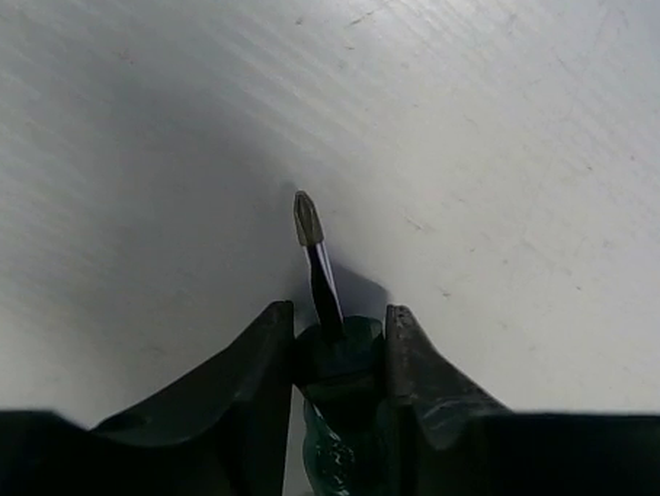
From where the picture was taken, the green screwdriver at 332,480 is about 5.8 in away.
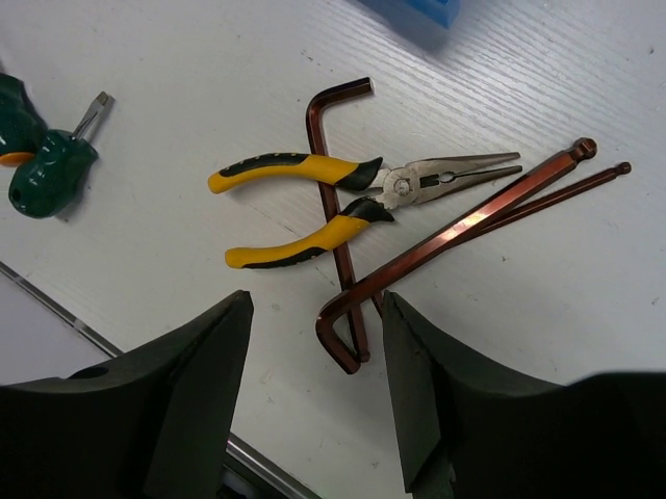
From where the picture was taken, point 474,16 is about 7.8 in away.
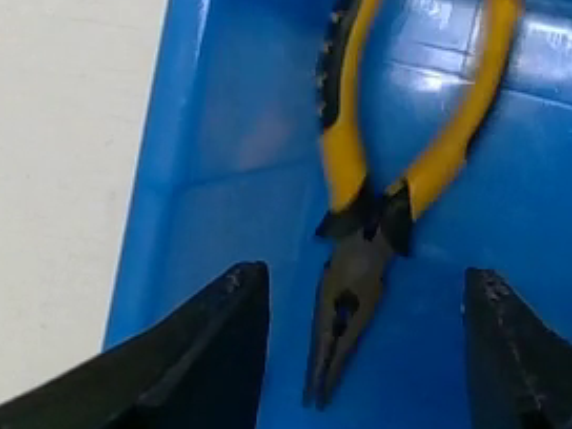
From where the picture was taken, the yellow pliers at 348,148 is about 10.8 in away.
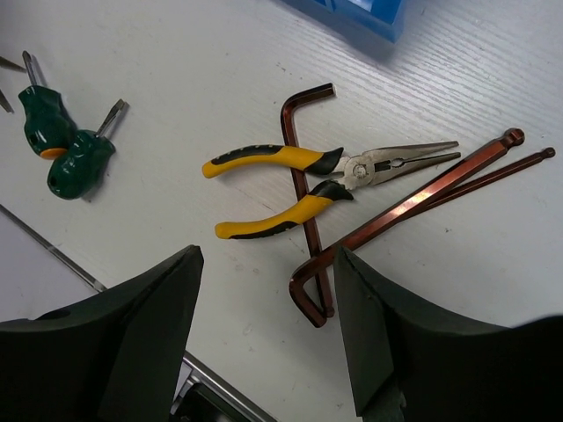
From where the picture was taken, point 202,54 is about 9.9 in away.
